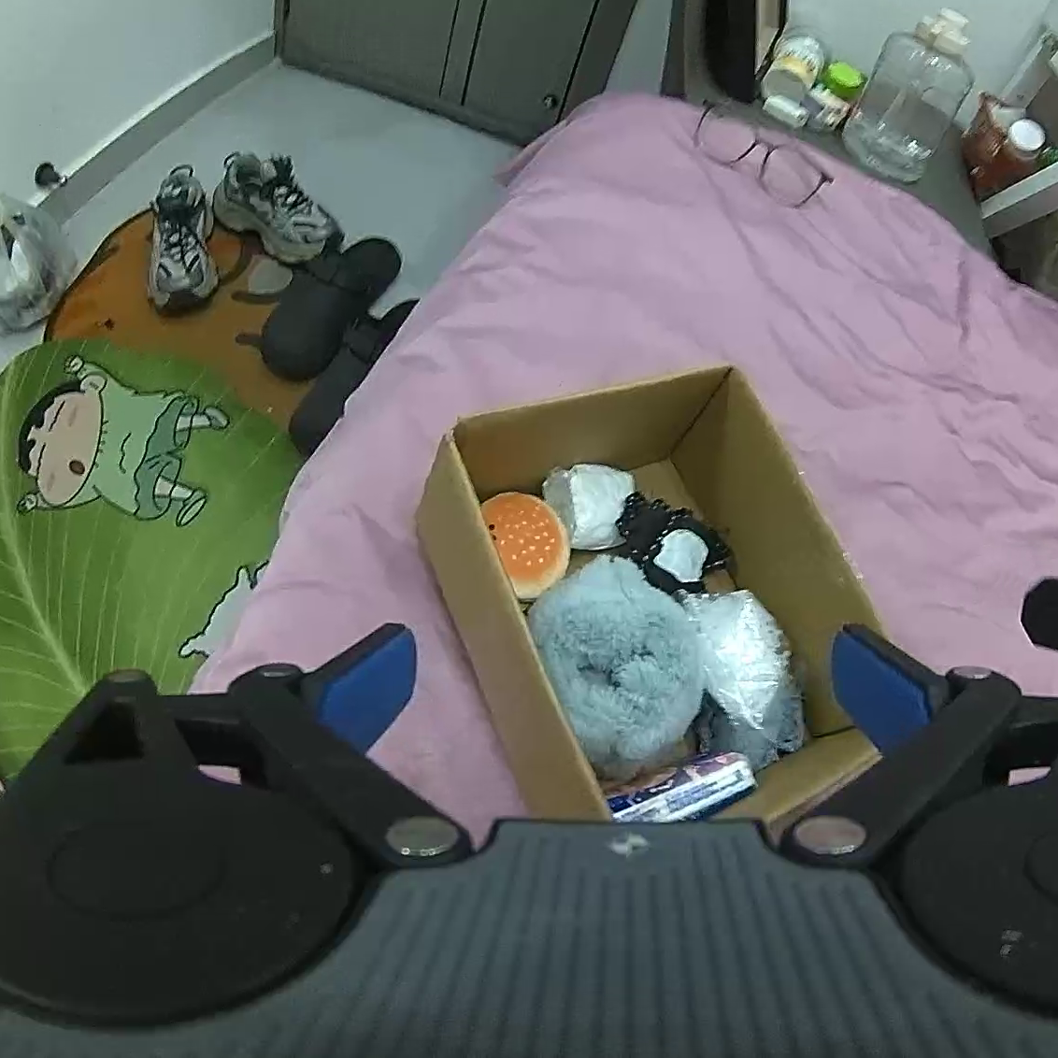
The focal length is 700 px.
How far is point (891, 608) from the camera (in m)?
0.42
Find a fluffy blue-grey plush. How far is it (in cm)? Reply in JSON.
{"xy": [621, 650], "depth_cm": 29.1}
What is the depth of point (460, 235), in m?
1.13
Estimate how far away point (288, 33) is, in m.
1.20
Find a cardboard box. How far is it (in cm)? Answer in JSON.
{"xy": [693, 436], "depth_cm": 39.6}
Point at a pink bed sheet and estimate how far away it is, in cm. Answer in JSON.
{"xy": [973, 444], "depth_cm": 51.9}
